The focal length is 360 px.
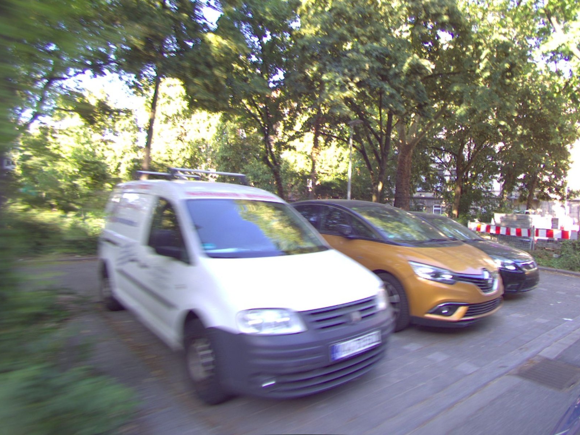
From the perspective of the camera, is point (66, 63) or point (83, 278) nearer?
point (66, 63)

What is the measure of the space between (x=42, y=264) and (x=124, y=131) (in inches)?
1743

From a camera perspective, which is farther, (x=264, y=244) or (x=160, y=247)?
(x=264, y=244)

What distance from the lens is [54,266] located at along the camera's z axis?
7823 millimetres

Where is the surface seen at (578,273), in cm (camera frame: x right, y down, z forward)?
(719, 134, 867)

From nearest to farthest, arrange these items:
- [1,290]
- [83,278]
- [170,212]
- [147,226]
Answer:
[170,212] < [147,226] < [1,290] < [83,278]

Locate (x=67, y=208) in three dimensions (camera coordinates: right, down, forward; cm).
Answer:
(-650, -27, 1085)

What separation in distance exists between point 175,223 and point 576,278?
29.9ft

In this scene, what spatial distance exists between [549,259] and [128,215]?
10781mm

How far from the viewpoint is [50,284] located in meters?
6.20

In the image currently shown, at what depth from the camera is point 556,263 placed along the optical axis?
9380mm

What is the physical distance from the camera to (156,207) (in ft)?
13.2

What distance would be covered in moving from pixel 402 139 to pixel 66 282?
1808cm

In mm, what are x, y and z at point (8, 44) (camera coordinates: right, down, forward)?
(-1388, -821, 1829)

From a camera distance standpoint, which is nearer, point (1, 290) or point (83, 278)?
point (1, 290)

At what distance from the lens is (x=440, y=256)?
4.28 metres

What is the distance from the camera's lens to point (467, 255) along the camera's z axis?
4409 mm

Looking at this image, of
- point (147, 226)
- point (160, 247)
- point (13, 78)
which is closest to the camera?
point (13, 78)

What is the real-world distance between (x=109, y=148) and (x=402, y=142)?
41.9 m

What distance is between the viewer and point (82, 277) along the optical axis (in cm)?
672

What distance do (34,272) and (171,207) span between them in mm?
4755

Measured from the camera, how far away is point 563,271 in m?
8.91

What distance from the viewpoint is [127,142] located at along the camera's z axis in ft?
145
